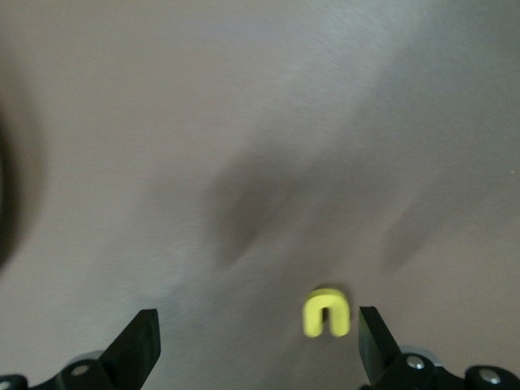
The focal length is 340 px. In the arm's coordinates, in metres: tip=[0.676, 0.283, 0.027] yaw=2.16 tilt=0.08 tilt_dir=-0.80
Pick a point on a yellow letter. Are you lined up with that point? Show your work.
Yellow letter: at (331, 299)
Going straight down, the gripper lands at: (266, 288)
Gap right in the picture: about 0.037 m
Gap up in the picture: about -0.003 m
Picture right, in the arm's axes = (cos(yaw), sin(yaw)) = (cos(2.16), sin(2.16)) = (-0.556, 0.831)
Picture up, in the arm's axes = (-sin(yaw), cos(yaw)) = (-0.831, -0.556)
Move = gap right * picture right + gap up * picture up = 0.037 * (-0.556, 0.831) + (-0.003) * (-0.831, -0.556) = (-0.018, 0.032) m
New position = tip + move = (0.676, 0.283) + (-0.018, 0.032) = (0.658, 0.315) m
Distance to move = sqrt((-0.018)^2 + 0.032^2) = 0.037 m
Lined up (within 0.02 m)? 0.037 >= 0.02, so no
